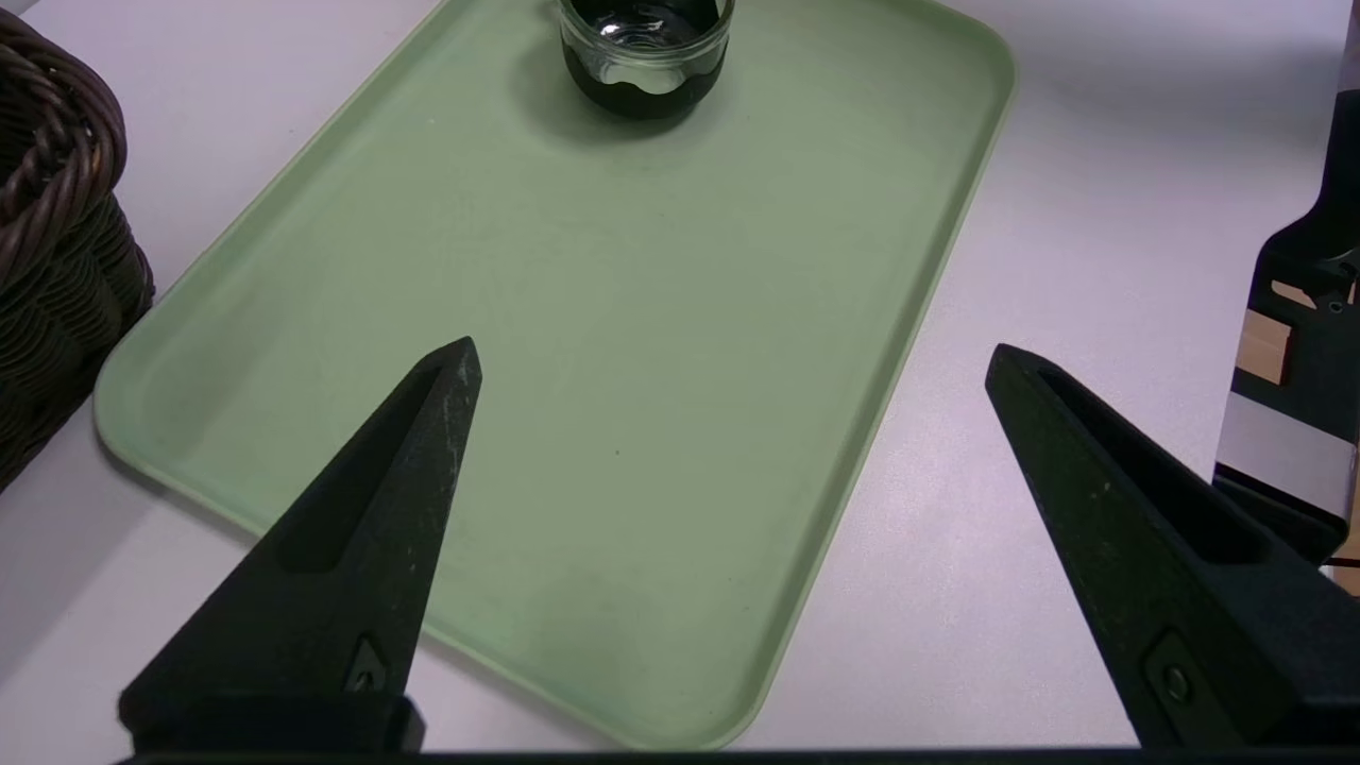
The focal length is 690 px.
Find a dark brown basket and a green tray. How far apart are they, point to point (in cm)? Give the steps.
Dark brown basket: pixel (72, 261), depth ≈ 20.0 cm
Green tray: pixel (682, 272), depth ≈ 29.8 cm
Gap in the image plane ≈ 18.1 cm
Depth gap = 29.8 − 20.0 = 9.8 cm
Distance = √(gap in the image plane² + depth gap²) = √(18.1² + 9.8²) = 20.6 cm
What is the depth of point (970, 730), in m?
0.244
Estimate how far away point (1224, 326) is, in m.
0.319
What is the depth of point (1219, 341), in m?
0.316
